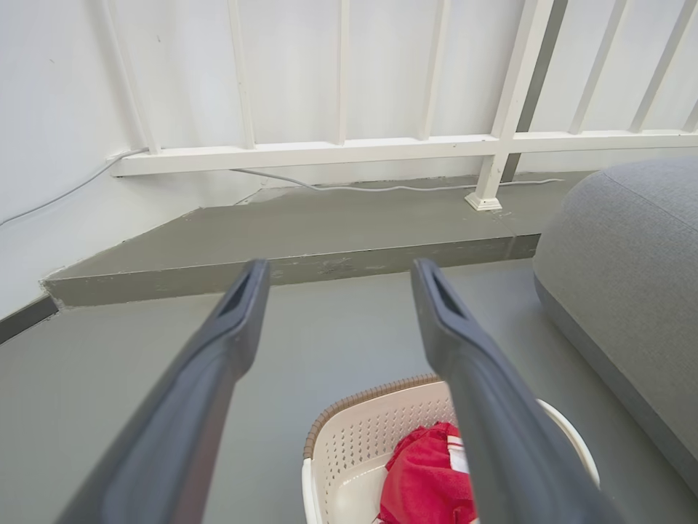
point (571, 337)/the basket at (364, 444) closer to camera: the basket at (364, 444)
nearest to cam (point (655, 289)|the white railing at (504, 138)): point (655, 289)
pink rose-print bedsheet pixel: no pink rose-print bedsheet visible
